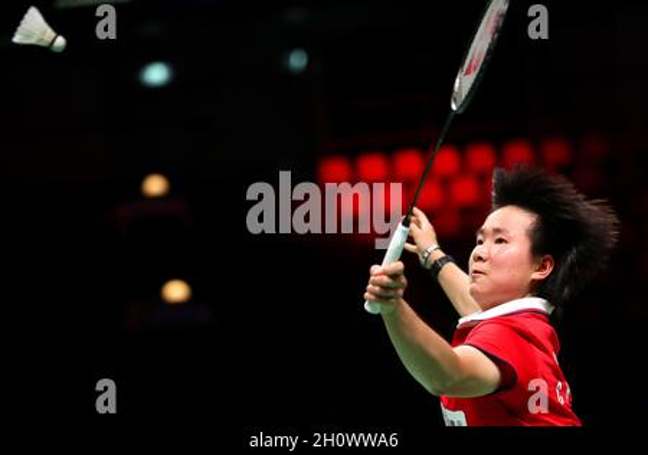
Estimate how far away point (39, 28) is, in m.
6.004
